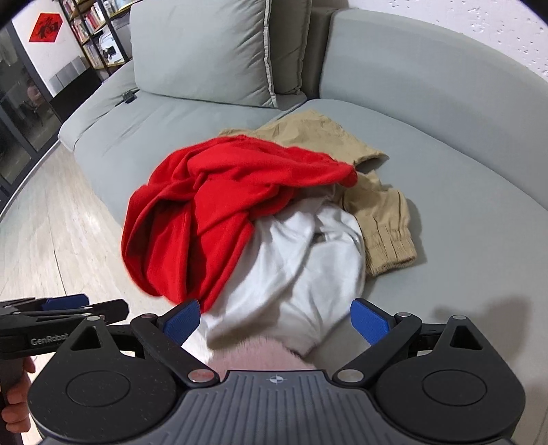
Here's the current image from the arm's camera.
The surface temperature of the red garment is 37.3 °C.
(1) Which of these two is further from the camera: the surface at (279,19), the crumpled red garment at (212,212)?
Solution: surface at (279,19)
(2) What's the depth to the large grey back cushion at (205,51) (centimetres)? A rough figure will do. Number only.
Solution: 52
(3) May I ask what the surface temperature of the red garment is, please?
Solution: 37.3 °C
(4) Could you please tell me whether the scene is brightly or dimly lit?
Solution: Brightly lit
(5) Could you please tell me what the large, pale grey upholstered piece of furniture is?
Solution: A sofa
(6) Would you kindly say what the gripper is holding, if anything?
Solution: Nothing, it appears empty
